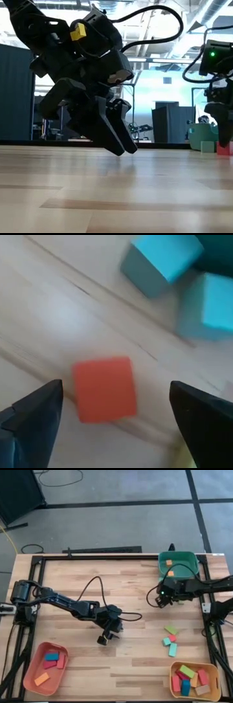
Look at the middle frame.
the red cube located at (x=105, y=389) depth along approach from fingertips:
0.5 cm
